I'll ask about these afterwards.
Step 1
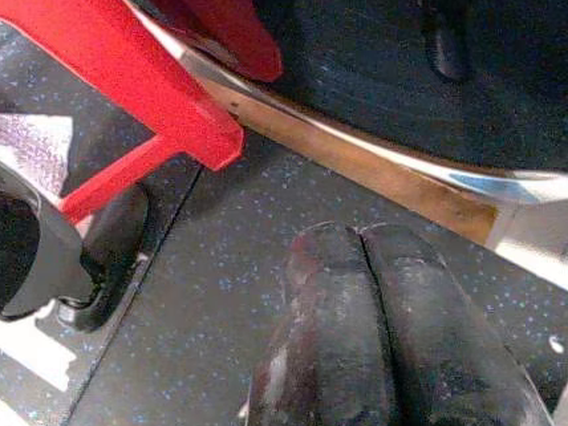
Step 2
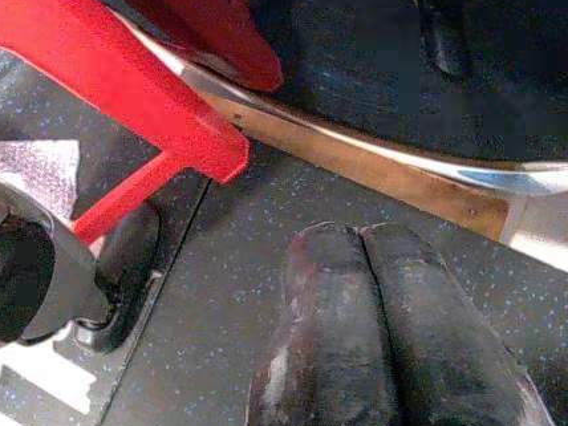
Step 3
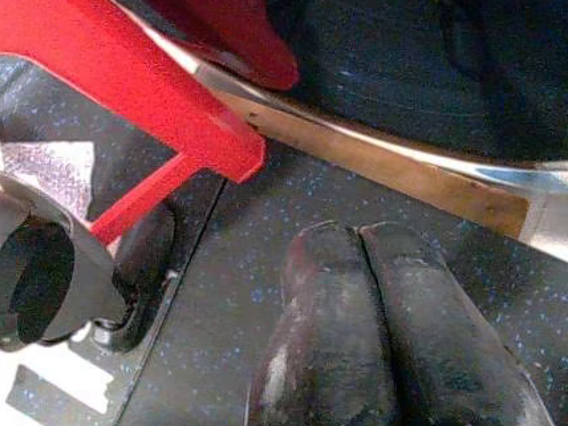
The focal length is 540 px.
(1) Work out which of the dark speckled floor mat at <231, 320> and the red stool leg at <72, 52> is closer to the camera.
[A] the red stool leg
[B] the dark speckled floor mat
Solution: A
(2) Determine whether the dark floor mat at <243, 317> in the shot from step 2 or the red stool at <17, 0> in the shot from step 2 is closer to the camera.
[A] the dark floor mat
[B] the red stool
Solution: B
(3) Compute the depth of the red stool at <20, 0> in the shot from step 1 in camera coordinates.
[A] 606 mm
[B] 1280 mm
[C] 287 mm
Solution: C
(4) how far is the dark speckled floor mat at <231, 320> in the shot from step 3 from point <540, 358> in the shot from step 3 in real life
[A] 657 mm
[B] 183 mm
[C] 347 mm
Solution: C
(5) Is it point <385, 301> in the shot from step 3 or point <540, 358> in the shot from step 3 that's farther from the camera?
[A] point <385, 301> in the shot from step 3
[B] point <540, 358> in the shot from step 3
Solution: B
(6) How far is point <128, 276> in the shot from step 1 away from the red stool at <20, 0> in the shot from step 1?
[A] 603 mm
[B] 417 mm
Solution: B
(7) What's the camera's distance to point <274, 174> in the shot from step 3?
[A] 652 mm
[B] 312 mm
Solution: A
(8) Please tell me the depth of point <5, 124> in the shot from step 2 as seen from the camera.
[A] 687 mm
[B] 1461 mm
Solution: A
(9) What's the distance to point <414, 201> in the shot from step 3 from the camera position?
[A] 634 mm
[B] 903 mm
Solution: A
